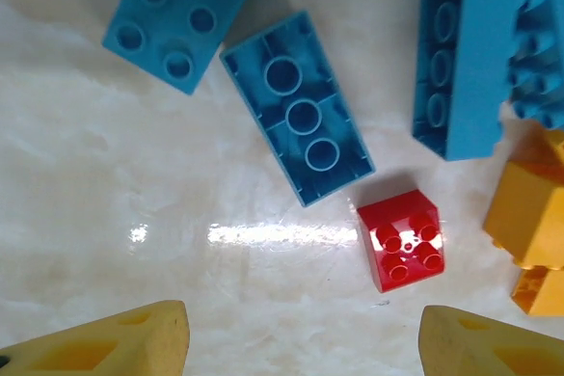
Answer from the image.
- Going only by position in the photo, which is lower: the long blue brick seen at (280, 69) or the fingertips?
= the fingertips
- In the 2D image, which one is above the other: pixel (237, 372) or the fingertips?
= the fingertips
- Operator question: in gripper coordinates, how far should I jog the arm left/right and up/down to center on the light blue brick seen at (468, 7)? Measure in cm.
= right: 5.1, up: 7.0
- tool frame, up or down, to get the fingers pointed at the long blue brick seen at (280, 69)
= up
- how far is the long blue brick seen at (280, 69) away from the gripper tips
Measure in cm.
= 8.3
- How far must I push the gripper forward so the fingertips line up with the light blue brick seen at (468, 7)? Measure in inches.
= 2.5
